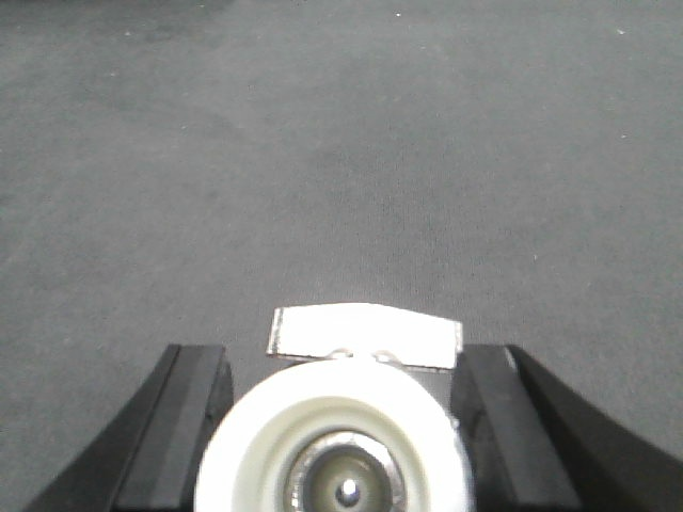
Find the real distance, not the image one, between the surface at <543, 144> and the surface at <271, 179>. Use inches. No need to be exact.
11 inches.
Find the real distance, not the image one, between the surface at <21, 310> and the surface at <42, 262>. Use inches. No need to be exact.
2 inches.
Find the real distance, not the image one, between the surface at <551, 177> and the surface at <605, 268>. Use inches. No need to be exact.
5 inches.
Estimate the distance between the camera and the surface at <21, 310>. Use inches. No need to be exact.
16 inches.
What's the distance from my viewpoint to the surface at <605, 268>? Use inches. No need to be exact.
16 inches.
Estimate how far from the lens the surface at <551, 177> is. Use inches. No need to be exact.
20 inches.
